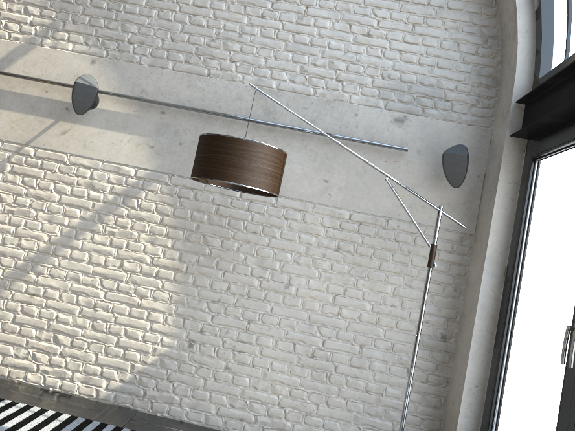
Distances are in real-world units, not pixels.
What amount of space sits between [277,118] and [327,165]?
0.51 metres

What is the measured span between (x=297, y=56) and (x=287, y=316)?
6.34 ft

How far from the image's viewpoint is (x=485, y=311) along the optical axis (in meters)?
3.80

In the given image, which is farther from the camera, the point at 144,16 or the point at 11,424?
the point at 144,16

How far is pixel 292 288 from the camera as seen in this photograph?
13.8 ft

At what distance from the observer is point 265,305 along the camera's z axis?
4.20m

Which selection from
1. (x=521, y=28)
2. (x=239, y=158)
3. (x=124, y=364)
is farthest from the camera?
(x=124, y=364)

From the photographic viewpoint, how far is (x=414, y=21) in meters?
4.26

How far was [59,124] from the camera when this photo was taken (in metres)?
4.33

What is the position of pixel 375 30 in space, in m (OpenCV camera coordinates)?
(0.66, -1.40, 4.27)

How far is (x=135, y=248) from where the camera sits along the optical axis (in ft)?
14.0

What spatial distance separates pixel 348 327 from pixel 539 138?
1.81 metres

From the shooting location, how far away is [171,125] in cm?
429

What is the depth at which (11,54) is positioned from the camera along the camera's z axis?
4.37 metres

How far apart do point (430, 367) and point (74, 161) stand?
3.02m

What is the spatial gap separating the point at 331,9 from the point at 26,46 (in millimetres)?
2392

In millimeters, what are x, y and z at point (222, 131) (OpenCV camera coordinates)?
(-490, -637, 4277)

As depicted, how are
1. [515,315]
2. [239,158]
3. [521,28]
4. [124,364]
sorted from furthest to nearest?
[124,364] → [521,28] → [515,315] → [239,158]

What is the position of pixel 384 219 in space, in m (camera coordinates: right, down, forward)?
(0.71, 0.03, 4.20)

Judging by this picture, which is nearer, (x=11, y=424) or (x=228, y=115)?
(x=11, y=424)

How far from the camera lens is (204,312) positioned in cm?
422

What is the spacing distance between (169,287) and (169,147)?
105cm

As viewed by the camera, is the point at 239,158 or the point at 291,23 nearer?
the point at 239,158
